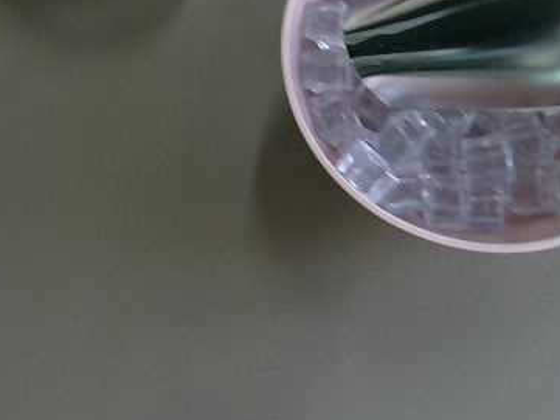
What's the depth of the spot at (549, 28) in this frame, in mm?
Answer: ~339 mm
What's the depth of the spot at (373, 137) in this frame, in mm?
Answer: ~384 mm
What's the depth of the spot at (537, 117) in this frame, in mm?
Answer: ~385 mm
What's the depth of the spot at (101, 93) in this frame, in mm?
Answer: ~453 mm
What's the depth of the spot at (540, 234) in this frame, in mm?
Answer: ~358 mm
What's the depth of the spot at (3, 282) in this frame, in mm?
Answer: ~434 mm
